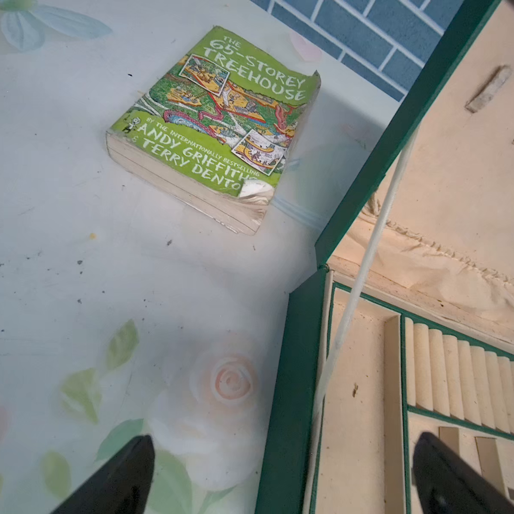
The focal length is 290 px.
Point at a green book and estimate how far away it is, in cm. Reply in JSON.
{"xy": [204, 136], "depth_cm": 24.3}
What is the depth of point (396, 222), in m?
0.208
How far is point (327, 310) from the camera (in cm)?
18.9
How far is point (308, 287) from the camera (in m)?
0.222
